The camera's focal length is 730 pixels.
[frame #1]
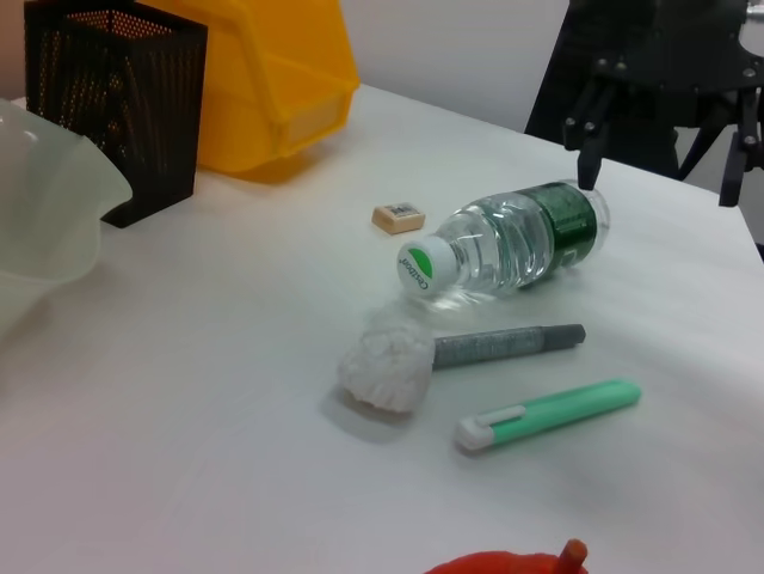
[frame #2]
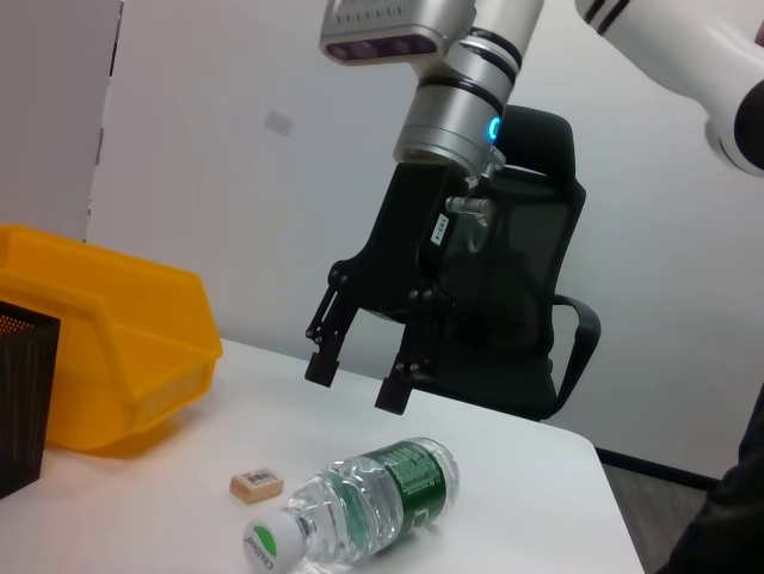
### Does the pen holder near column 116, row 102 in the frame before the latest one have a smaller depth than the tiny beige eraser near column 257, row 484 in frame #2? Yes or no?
Yes

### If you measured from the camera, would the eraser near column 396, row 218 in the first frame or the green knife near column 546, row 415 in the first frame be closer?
green knife

